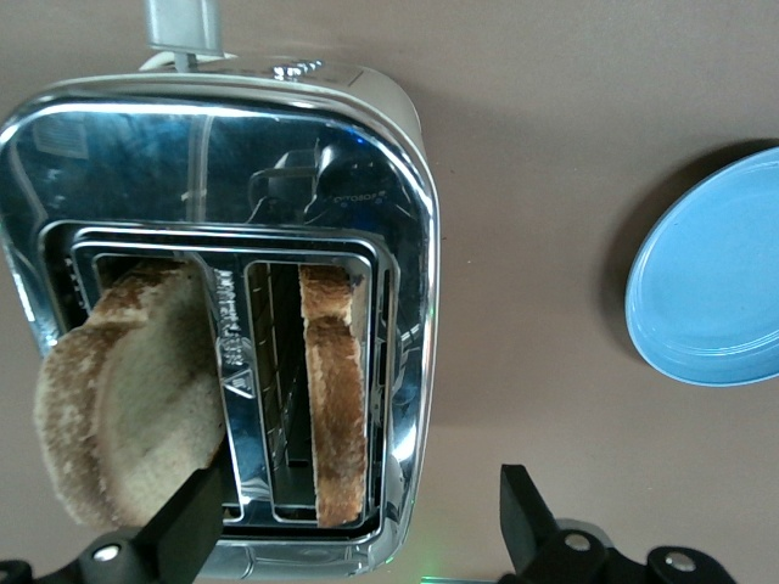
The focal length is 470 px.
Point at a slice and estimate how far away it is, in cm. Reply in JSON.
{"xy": [334, 316], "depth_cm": 16.1}
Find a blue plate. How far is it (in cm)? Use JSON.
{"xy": [701, 307], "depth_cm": 37.3}
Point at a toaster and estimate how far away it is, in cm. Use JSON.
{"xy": [252, 169], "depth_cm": 14.4}
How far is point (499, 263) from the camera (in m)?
0.36
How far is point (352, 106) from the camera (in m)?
0.14
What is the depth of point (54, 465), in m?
0.15
